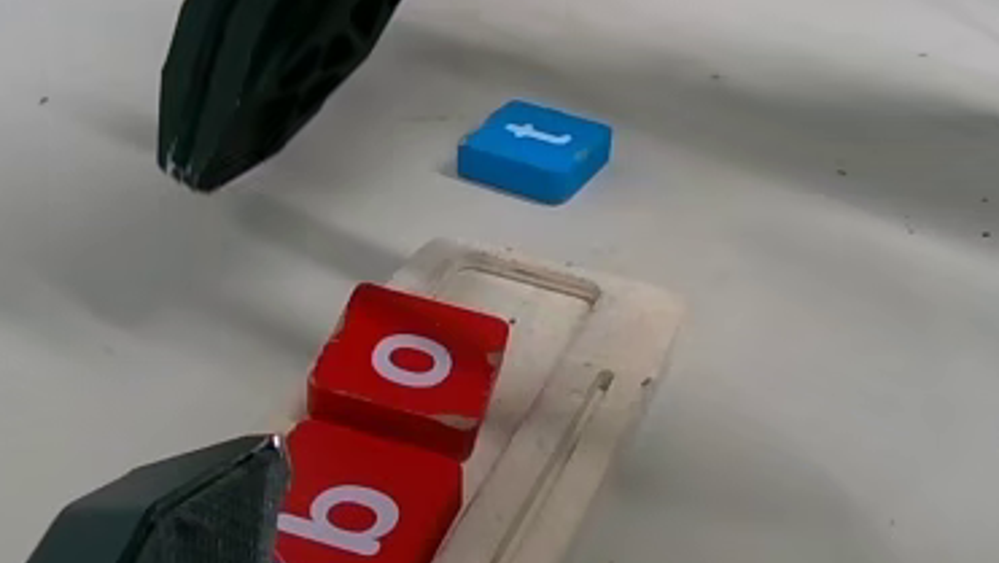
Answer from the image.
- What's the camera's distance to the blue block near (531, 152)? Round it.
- About 10 in.
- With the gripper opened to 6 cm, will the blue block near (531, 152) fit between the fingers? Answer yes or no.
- Yes.
